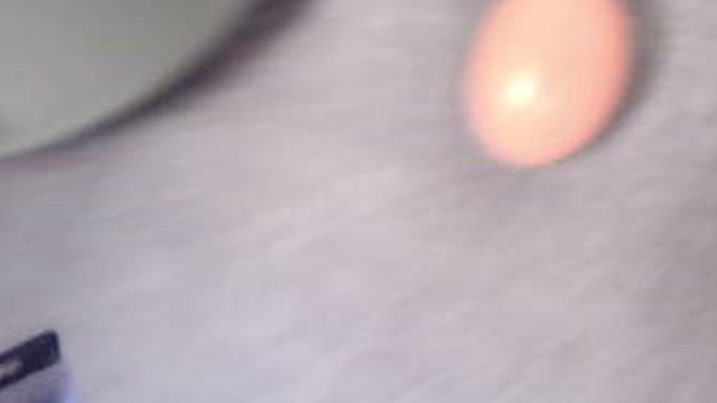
Operator: How far away from the fingertips is the egg (mm)? A rough figure will do.
Robot: 154 millimetres.
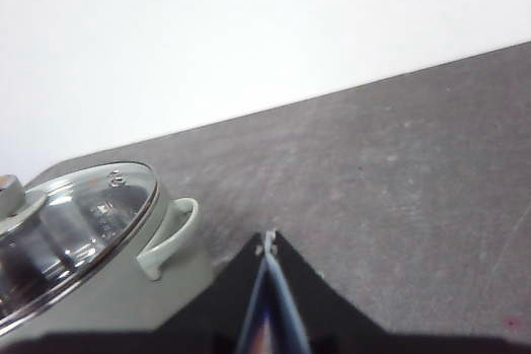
Operator: How far away from the fingertips is the pot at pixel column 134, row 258 (mm)? A rough figure will do.
Robot: 225 millimetres.
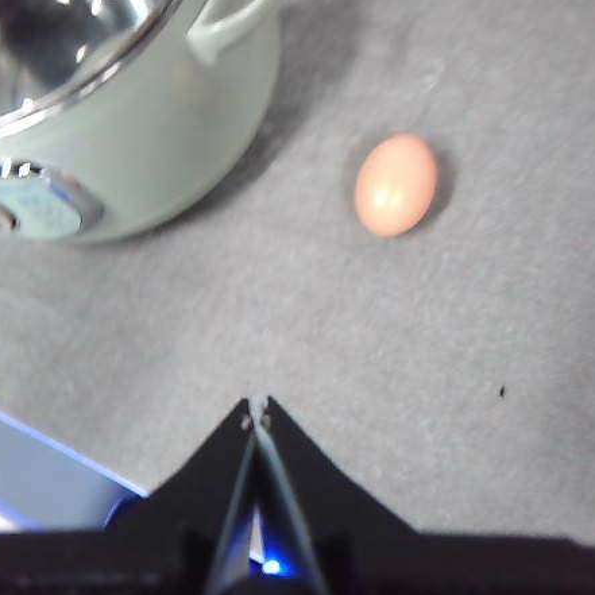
Operator: How far away from the fingertips is the egg (mm)? A rough figure will do.
Robot: 228 millimetres.
